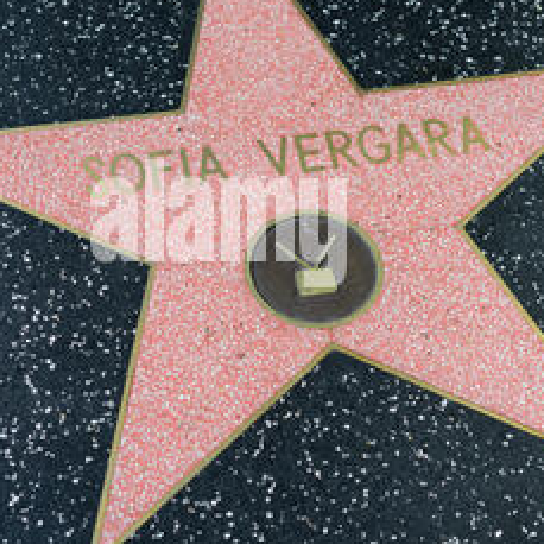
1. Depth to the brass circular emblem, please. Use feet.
4.7 ft
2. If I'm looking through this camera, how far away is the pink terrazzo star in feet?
4.8 ft
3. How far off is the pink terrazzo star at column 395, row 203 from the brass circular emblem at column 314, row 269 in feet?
0.4 ft
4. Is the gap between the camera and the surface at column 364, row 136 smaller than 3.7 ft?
no
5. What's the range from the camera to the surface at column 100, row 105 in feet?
5.0 ft
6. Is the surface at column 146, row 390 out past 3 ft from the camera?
yes
